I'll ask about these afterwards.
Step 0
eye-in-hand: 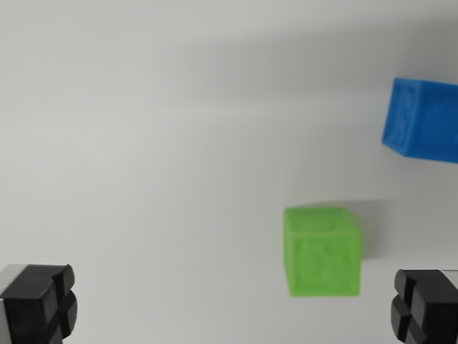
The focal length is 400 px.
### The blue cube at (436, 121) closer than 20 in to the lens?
yep

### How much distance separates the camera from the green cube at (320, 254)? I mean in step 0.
12.0 in

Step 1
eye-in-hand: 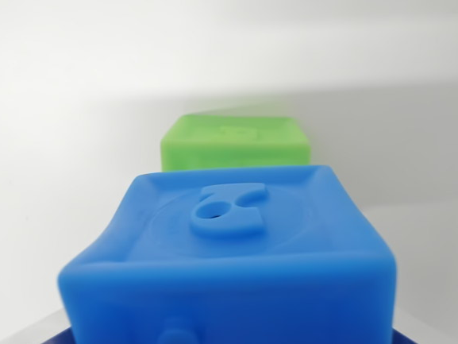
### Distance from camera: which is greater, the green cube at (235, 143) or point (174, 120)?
point (174, 120)

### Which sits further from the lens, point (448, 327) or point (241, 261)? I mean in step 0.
point (241, 261)

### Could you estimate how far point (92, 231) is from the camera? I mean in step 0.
14.4 in

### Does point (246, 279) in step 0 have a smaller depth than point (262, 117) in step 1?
nope

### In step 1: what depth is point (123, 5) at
7.0 in

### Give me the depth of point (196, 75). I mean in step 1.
7.3 in

